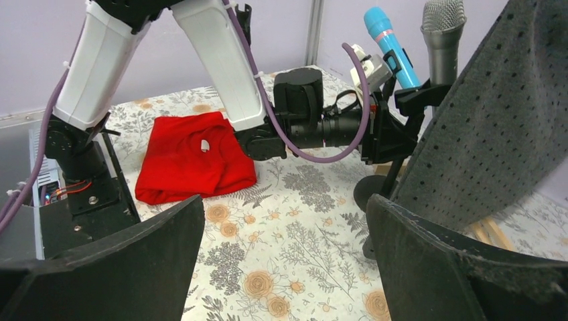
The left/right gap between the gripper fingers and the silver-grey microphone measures 178 millimeters right.
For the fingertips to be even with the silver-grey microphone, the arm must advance 250 millimeters.
